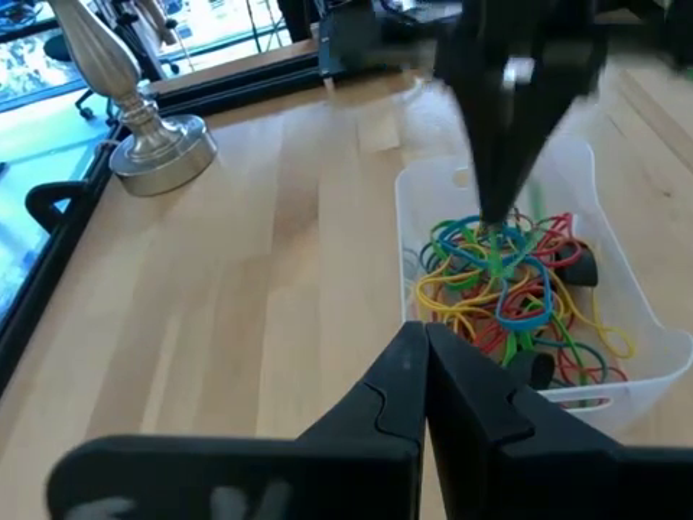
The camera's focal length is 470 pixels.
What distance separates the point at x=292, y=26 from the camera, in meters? About 0.920 meters from the camera.
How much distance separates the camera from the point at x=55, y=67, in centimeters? It's 322.7 centimeters away.
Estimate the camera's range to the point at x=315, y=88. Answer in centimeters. Close to 66.7 centimeters.
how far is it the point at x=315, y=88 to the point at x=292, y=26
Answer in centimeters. About 33.7 centimeters apart.
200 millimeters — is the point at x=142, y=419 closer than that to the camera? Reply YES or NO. NO.
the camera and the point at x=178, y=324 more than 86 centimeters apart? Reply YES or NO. NO.
